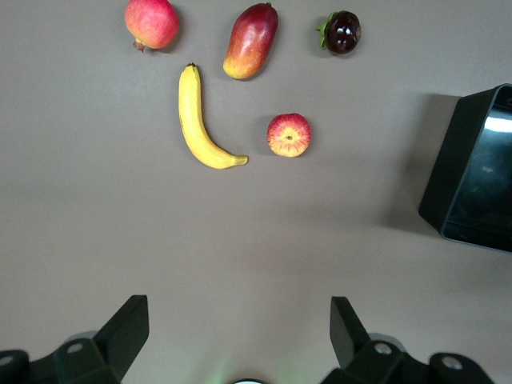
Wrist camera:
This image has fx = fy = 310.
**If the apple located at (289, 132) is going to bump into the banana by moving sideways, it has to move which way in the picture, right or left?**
left

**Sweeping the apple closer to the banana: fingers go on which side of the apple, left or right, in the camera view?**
right

